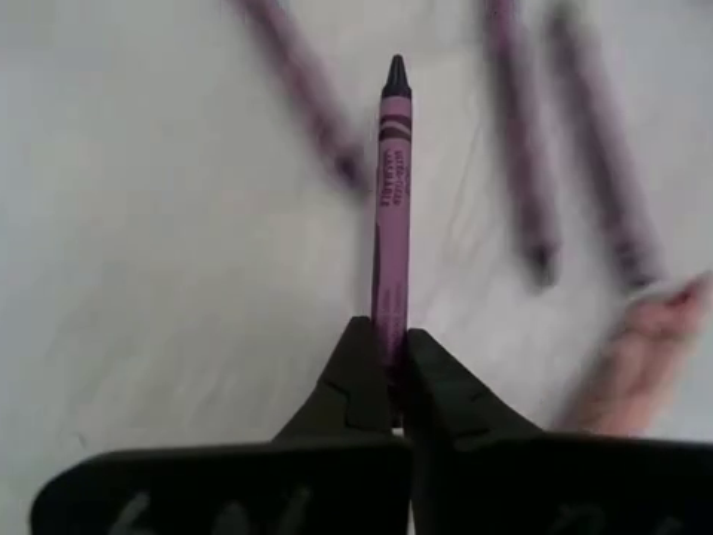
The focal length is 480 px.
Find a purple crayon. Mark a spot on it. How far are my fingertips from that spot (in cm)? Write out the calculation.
Where the fingertips would meet: pixel (388, 351), depth ~ 10.9 cm
Purple crayon: pixel (296, 64), depth ~ 14.2 cm
Ahead = object depth - fingertip depth = 14.2 - 10.9 = 3.3 cm
Right of the fingertips ~ -2.4 cm
Down from the fingertips ~ -8.0 cm
Straight-line distance = sqrt(ahead**2 + right**2 + down**2) = sqrt(3.3**2 + (-2.4)**2 + (-8.0)**2) = 9.0 cm
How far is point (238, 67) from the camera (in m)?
0.139
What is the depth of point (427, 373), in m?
0.079
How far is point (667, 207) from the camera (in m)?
0.148
